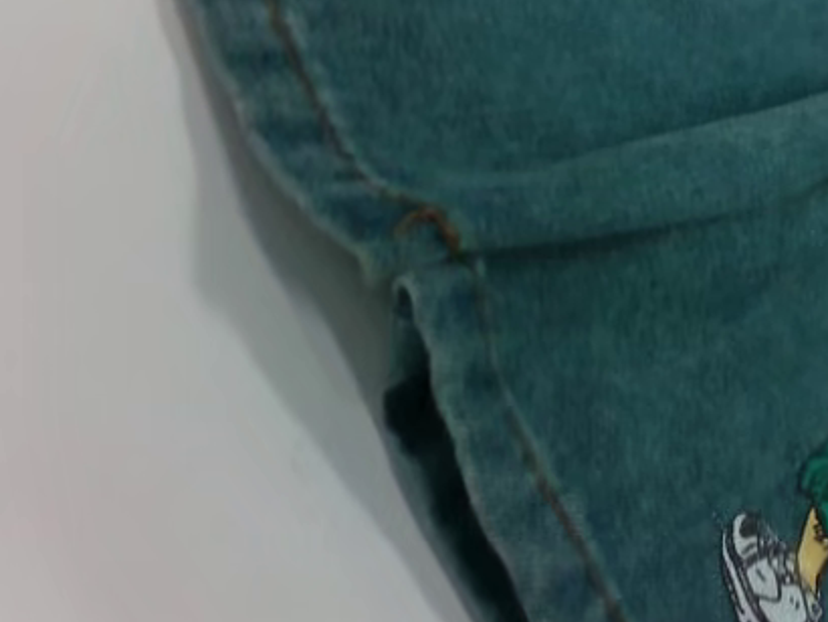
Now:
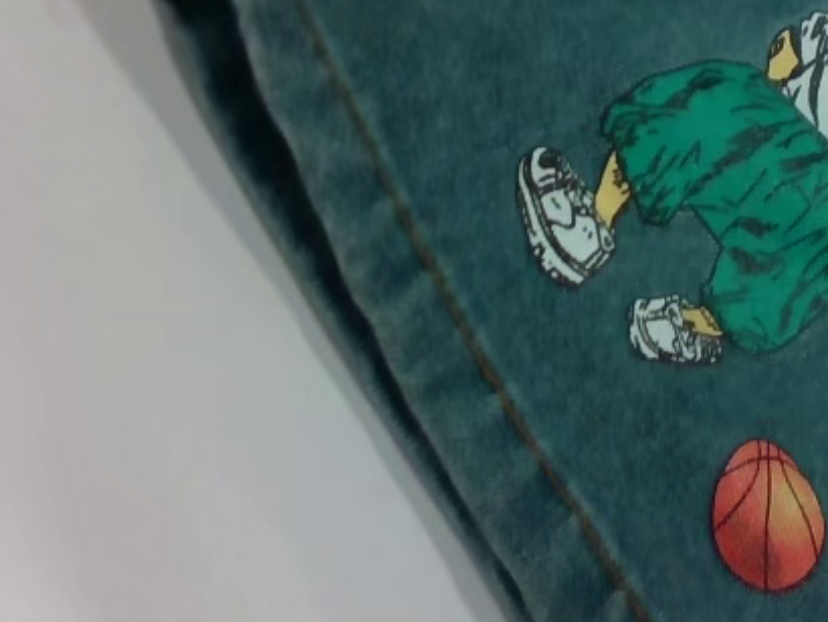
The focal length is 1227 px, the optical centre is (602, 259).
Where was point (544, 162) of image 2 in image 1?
[745, 531]
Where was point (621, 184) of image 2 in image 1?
[822, 540]
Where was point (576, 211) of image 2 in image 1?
[781, 580]
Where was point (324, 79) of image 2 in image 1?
[533, 486]
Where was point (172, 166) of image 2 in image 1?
[403, 597]
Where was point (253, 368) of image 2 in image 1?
out of view
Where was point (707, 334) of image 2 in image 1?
out of view
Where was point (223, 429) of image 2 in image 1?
out of view
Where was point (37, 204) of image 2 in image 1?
out of view
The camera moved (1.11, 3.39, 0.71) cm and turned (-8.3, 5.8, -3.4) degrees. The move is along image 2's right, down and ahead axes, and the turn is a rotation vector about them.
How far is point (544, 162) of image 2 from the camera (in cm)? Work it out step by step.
Match in image 1: (745, 531)
Lens distortion: small
With the camera's turn undone = (745, 531) rotated by (8.3, -5.8, 3.4) degrees = (608, 352)
Parallax in y = 352 - 162 = 190 px
Pixels from centre = 352 - 259 = 93 px
Depth = (focal length * move down - pixels from centre * move ahead) / parallax = (1227 * 3.39 - 93 * 0.71) / 190 = (4159.53 - 66.03) / 190 = 4093.5 / 190 = 21.5 cm
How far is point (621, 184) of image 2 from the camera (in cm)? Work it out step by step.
Match in image 1: (822, 540)
Lens distortion: small
With the camera's turn undone = (822, 540) rotated by (8.3, -5.8, 3.4) degrees = (681, 364)
Parallax in y = 364 - 184 = 180 px
Pixels from centre = 364 - 259 = 105 px
Depth = (focal length * move down - pixels from centre * move ahead) / parallax = (1227 * 3.39 - 105 * 0.71) / 180 = (4159.53 - 74.55) / 180 = 4084.98 / 180 = 22.7 cm
